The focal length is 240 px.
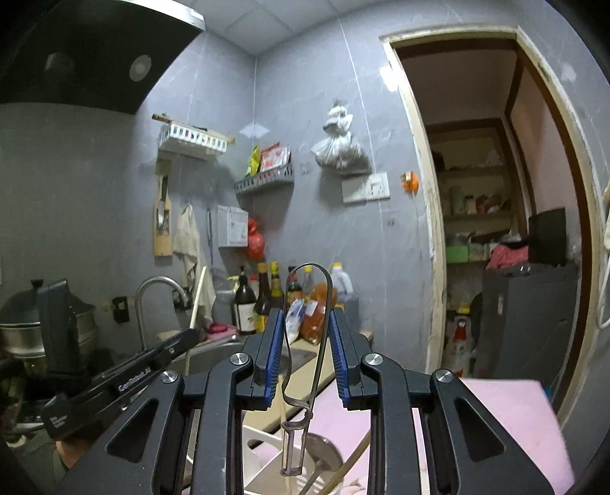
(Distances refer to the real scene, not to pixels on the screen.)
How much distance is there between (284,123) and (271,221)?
467 millimetres

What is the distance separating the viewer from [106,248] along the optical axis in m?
0.530

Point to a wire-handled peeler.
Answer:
(305, 366)

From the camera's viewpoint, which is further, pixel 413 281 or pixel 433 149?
pixel 433 149

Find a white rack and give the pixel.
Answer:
(263, 453)

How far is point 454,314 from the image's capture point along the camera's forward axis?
152.7 centimetres

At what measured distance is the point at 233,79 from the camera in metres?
0.956

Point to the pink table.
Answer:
(507, 415)

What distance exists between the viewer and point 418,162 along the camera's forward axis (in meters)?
0.673

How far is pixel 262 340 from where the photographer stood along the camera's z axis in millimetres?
93

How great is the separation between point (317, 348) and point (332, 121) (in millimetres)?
759

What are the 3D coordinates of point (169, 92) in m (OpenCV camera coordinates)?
(-0.547, -0.662, 0.672)

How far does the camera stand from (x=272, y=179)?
0.868 m

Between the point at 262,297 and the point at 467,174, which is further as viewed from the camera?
the point at 467,174

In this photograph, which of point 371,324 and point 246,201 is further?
point 246,201

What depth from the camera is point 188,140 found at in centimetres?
66.0

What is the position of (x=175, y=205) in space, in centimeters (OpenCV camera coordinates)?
(-45.9, -17.8, 74.4)

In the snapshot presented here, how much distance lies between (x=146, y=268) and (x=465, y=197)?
216.9 cm

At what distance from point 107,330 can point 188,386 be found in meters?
0.727

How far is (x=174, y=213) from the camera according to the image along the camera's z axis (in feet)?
2.432
